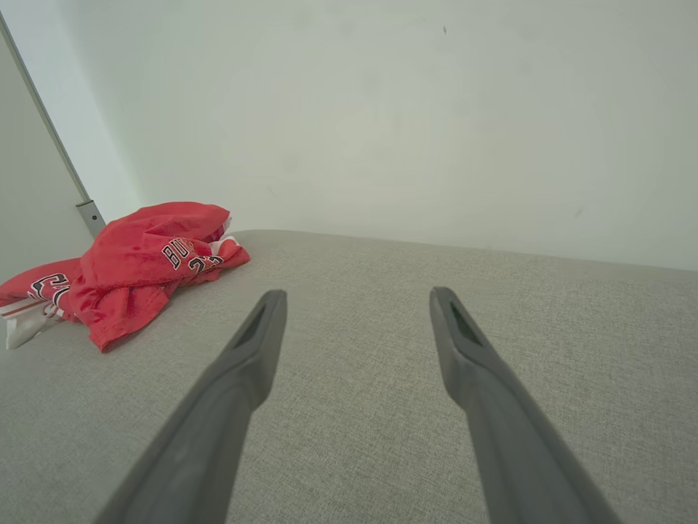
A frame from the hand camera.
Point x=149, y=153 lies at roughly 97 cm from the camera.
Of point x=149, y=164 and point x=187, y=264, the one in front from the camera's view is point x=187, y=264.
From point x=210, y=190 to point x=149, y=164 it is 23 cm.
The estimated distance from point x=149, y=153 to point x=697, y=238 is 113 cm.
Seen from the camera, point x=210, y=190 lies at a depth of 89 cm.
From the look of it, point x=372, y=126 is 59 cm from the camera.
